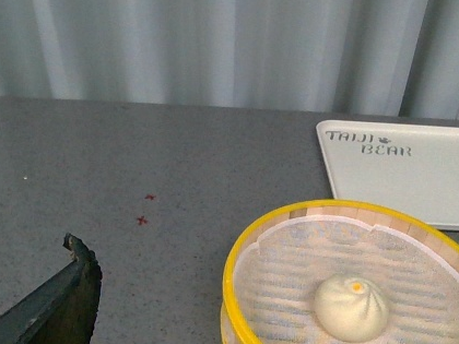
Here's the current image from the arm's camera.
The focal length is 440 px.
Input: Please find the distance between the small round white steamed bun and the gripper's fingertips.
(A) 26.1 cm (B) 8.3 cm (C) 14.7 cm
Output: (A)
